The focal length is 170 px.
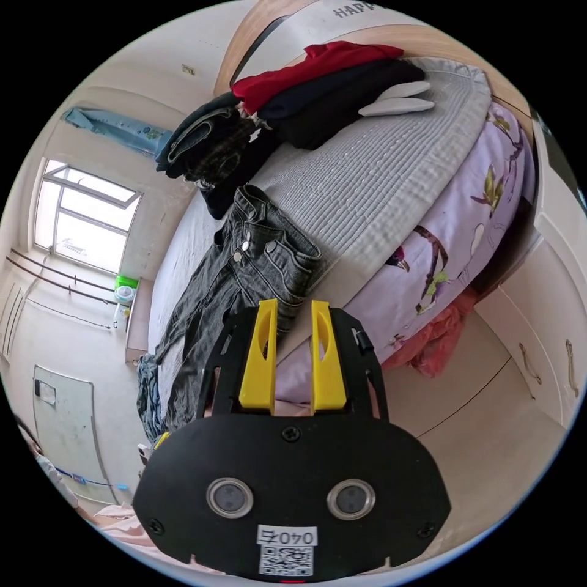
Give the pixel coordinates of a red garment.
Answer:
[318,64]

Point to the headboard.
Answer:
[342,30]

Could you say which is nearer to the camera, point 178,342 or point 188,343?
point 188,343

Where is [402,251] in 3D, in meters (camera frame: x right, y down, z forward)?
(0.113, -0.051, 0.158)

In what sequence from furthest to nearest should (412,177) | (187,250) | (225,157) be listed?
1. (187,250)
2. (225,157)
3. (412,177)

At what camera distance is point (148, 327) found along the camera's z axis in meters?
1.584

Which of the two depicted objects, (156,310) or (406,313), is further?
(156,310)

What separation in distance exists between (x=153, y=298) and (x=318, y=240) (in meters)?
2.293

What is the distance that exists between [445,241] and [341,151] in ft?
0.756

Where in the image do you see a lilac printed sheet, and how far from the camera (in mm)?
[440, 244], 132 mm

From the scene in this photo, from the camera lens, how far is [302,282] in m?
0.180

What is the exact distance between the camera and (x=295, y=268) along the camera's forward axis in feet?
0.587

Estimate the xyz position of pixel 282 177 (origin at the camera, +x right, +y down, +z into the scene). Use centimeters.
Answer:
(-3.0, -27.4, 32.8)

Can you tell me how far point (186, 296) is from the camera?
559mm

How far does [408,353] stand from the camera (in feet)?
1.205

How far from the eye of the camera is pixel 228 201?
1.607 feet

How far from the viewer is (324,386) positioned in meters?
0.065

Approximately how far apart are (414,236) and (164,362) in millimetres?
1017

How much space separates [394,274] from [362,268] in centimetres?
3.5

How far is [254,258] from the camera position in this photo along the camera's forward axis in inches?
11.21
